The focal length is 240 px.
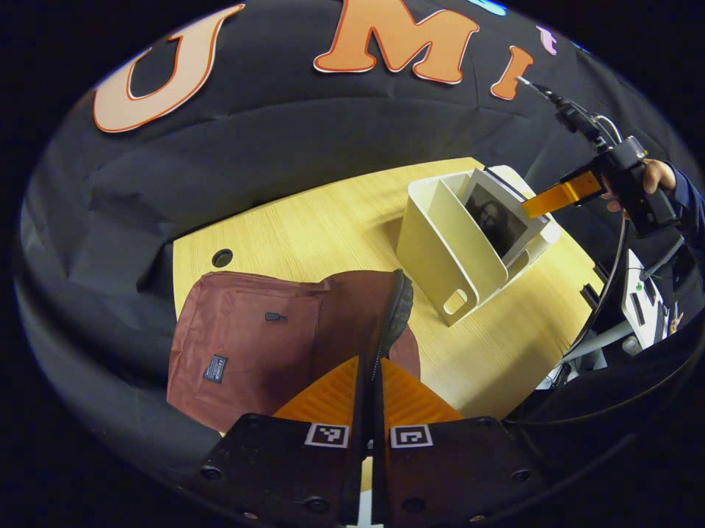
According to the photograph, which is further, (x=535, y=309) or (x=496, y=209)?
(x=535, y=309)

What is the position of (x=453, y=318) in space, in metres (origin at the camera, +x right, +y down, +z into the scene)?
(0.190, 0.117, 0.403)

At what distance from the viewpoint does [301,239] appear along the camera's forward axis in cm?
54.6

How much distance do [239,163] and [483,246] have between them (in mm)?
525

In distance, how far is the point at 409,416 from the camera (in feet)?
0.25

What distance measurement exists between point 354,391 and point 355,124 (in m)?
0.57

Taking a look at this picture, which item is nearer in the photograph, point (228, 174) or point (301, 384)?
point (301, 384)

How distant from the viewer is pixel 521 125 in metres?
0.68

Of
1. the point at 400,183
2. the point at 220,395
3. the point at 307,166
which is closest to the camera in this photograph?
the point at 220,395

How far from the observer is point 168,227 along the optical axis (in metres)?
0.46

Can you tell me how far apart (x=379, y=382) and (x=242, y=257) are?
0.49 meters

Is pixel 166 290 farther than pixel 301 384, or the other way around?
pixel 166 290

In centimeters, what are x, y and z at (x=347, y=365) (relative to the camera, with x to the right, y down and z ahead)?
(-0.3, 6.7, 12.5)

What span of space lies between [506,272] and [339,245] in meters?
0.36

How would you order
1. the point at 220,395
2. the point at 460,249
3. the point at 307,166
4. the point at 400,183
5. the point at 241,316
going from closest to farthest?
1. the point at 220,395
2. the point at 241,316
3. the point at 460,249
4. the point at 307,166
5. the point at 400,183

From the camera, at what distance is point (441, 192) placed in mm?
426

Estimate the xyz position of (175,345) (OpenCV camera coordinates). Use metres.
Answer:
(-0.293, 0.148, 0.281)

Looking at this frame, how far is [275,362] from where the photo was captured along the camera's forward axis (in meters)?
0.31

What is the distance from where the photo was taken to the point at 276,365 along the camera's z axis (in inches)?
12.25

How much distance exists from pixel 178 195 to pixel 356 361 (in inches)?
21.21

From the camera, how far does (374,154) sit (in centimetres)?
60.2

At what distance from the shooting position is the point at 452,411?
0.248ft

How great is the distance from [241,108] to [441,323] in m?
0.61
